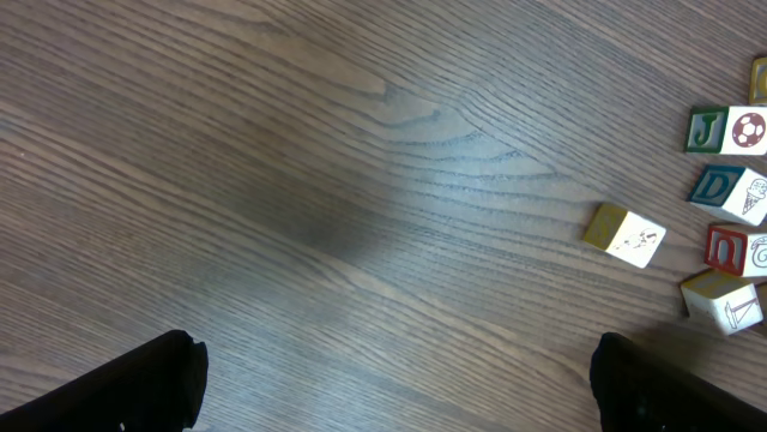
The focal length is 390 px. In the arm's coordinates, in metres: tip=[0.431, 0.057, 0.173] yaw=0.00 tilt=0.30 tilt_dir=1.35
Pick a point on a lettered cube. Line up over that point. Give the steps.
Lettered cube: pixel (736, 241)
Going straight down, the gripper lands at: (365, 222)
Error right in the picture ~ 0.254 m
Error up in the picture ~ -0.008 m
Picture right, in the arm's axes = (cos(yaw), sin(yaw)) = (cos(0.00), sin(0.00)) = (1.000, 0.000)
Picture up, in the arm's axes = (-sin(yaw), cos(yaw)) = (0.000, 1.000)
Move = error right * picture right + error up * picture up = 0.254 * (1.000, 0.000) + (-0.008) * (0.000, 1.000) = (0.254, -0.008) m
Goal = tip + move = (0.431, 0.057) + (0.254, -0.008) = (0.685, 0.049) m
Distance to move = sqrt(0.254**2 + (-0.008)**2) = 0.254 m
Already lined up (within 0.02 m)? 0.254 >= 0.02, so no
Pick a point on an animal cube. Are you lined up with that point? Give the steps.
Animal cube: pixel (621, 233)
Going straight down, the gripper lands at: (365, 222)
Error right in the picture ~ 0.165 m
Error up in the picture ~ -0.001 m
Picture right, in the arm's axes = (cos(yaw), sin(yaw)) = (cos(0.00), sin(0.00)) = (1.000, 0.000)
Picture up, in the arm's axes = (-sin(yaw), cos(yaw)) = (0.000, 1.000)
Move = error right * picture right + error up * picture up = 0.165 * (1.000, 0.000) + (-0.001) * (0.000, 1.000) = (0.165, -0.001) m
Goal = tip + move = (0.431, 0.057) + (0.165, -0.001) = (0.596, 0.056) m
Distance to move = sqrt(0.165**2 + (-0.001)**2) = 0.165 m
Lined up (within 0.02 m)? 0.165 >= 0.02, so no
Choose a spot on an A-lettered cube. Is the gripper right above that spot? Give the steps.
A-lettered cube: pixel (720, 294)
Going straight down, the gripper lands at: (365, 222)
Error right in the picture ~ 0.244 m
Error up in the picture ~ -0.044 m
Picture right, in the arm's axes = (cos(yaw), sin(yaw)) = (cos(0.00), sin(0.00)) = (1.000, 0.000)
Picture up, in the arm's axes = (-sin(yaw), cos(yaw)) = (0.000, 1.000)
Move = error right * picture right + error up * picture up = 0.244 * (1.000, 0.000) + (-0.044) * (0.000, 1.000) = (0.244, -0.044) m
Goal = tip + move = (0.431, 0.057) + (0.244, -0.044) = (0.675, 0.013) m
Distance to move = sqrt(0.244**2 + (-0.044)**2) = 0.248 m
Lined up (within 0.02 m)? 0.248 >= 0.02, so no
